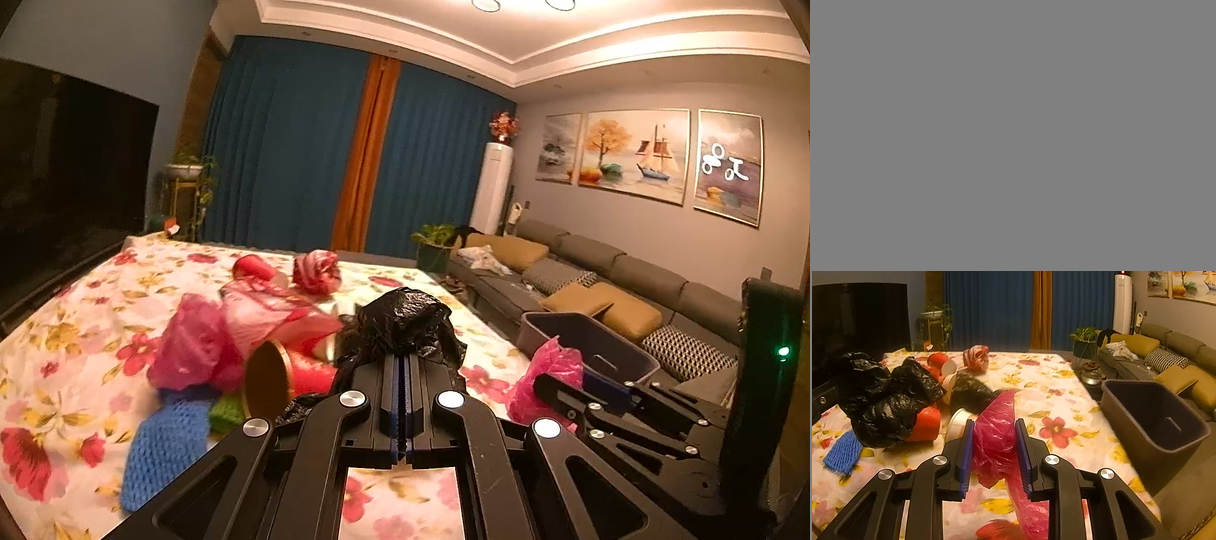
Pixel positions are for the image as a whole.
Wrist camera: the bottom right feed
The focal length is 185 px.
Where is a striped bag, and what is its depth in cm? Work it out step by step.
Pixel: (976, 359)
Edges: (963, 357), (988, 358)
Size in the image = √((988 - 963)² + (358 - 357)²) = 25 px
Real size ≈ 7.5 cm
Distance = focal length × real size / size in the image = 185 × 7.5 / 25 = 55.5 cm
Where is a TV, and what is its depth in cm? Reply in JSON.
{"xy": [846, 325], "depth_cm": 103.9}
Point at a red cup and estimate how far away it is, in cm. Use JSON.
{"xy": [925, 424], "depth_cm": 25.3}
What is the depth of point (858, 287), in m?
1.047
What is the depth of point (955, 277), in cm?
302.3
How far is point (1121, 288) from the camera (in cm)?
237.9
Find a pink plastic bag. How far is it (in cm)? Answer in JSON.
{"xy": [995, 448], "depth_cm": 11.0}
